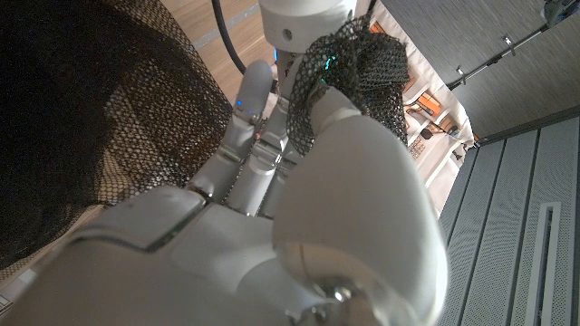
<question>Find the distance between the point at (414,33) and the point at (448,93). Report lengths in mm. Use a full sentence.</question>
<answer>From the point at (414,33) to the point at (448,93) it is 1039 millimetres.</answer>
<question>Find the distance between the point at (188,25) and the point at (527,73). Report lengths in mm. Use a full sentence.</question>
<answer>From the point at (188,25) to the point at (527,73) it is 2061 millimetres.</answer>
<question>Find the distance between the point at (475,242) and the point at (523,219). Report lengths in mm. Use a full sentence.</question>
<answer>From the point at (475,242) to the point at (523,219) it is 269 millimetres.</answer>
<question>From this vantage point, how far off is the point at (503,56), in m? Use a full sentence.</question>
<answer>Relative to the camera, the point at (503,56) sits at a depth of 1.367 metres.</answer>
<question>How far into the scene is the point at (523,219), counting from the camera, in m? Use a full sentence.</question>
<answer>The range from the camera to the point at (523,219) is 1.197 metres.</answer>
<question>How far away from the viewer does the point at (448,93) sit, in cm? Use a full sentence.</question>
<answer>The point at (448,93) is at a depth of 86.6 centimetres.</answer>
